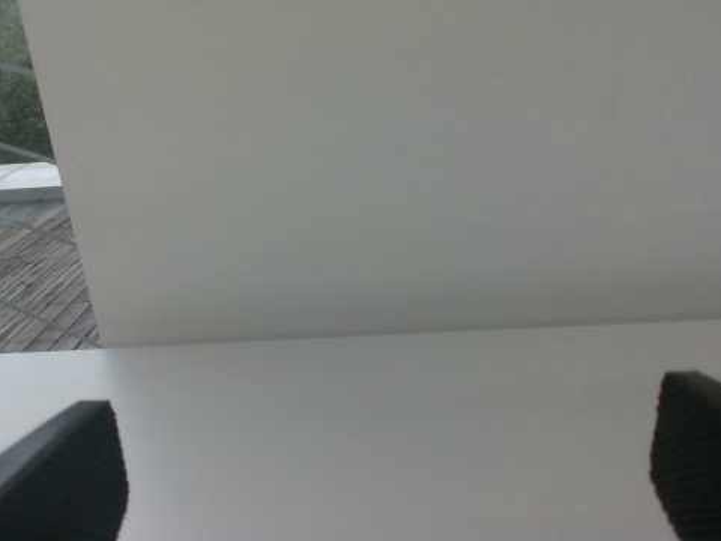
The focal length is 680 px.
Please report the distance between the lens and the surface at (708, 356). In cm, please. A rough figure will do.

53 cm

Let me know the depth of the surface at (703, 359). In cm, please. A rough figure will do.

52 cm

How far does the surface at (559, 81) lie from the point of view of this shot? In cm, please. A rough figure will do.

56 cm

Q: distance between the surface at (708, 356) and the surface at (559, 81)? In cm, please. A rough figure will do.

25 cm

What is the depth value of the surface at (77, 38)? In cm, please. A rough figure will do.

56 cm

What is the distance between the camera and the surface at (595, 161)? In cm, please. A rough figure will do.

59 cm

